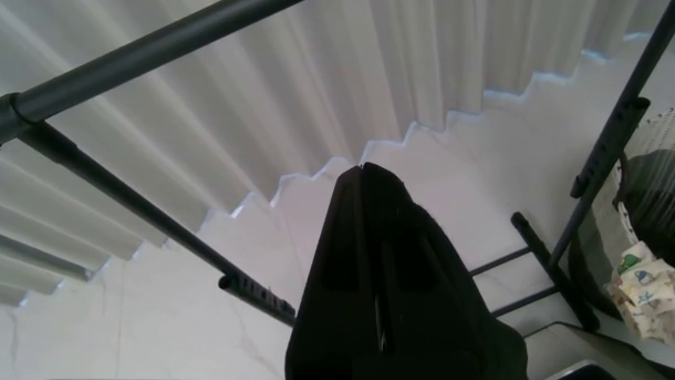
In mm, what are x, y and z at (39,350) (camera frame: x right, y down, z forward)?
(-1261, 679, 1481)

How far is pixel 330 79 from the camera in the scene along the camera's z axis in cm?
124.9

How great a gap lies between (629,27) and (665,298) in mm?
1326

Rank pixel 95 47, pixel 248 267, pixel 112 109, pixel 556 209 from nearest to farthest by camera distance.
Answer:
pixel 95 47 < pixel 112 109 < pixel 556 209 < pixel 248 267

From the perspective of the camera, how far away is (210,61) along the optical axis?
107.6 cm

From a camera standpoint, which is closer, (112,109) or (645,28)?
(112,109)

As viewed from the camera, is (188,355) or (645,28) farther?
(645,28)

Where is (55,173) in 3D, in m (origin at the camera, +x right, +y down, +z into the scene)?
(-0.937, -0.055, 1.165)

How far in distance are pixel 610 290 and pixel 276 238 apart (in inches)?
43.51

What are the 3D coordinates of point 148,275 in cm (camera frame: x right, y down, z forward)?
(-81.8, 37.0, 153.4)

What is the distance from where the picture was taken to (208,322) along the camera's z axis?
1357mm

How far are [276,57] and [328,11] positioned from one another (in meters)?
0.210

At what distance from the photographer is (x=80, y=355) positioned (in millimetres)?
1426

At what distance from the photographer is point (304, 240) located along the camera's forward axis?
144.0 centimetres

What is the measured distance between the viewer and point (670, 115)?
2.816ft

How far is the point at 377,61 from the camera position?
4.012ft

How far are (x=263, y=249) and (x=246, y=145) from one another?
428mm

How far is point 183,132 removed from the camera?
1.224 meters

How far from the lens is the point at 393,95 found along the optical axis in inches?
53.47

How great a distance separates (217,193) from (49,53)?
0.735m

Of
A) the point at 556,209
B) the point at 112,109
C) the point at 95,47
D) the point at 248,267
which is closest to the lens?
the point at 95,47

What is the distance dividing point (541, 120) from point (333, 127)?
2.759 feet

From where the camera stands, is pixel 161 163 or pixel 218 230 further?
pixel 218 230
